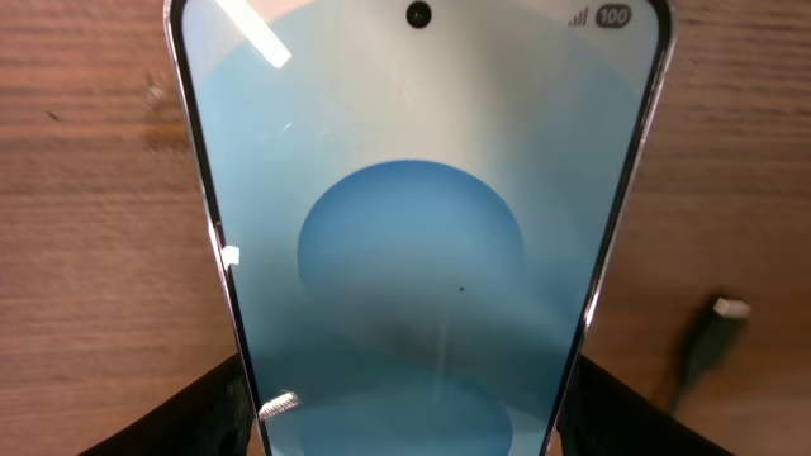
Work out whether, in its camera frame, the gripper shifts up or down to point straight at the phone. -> up
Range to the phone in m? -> 0.063 m
